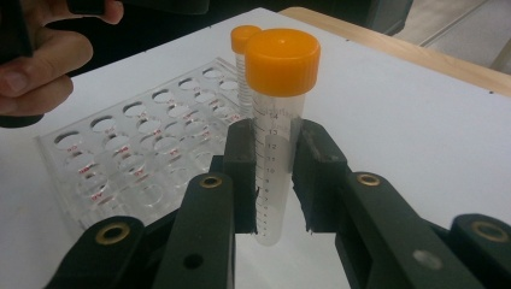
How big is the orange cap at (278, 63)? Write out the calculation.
True span ≈ 1.9 cm
Edge pixels: (246, 63), (318, 63)
Span in pixels = 318 − 246 = 72 px
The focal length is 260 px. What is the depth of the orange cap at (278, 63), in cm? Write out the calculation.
Distance = focal length × true span ÷ span in pixels = 260 × 1.9 ÷ 72 = 6.9 cm
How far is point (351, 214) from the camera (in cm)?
6.9
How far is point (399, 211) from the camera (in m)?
0.061
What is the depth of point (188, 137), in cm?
17.9
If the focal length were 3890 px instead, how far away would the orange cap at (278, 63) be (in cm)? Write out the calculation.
Distance = focal length × true span ÷ span in pixels = 3890 × 1.9 ÷ 72 = 102.7 cm
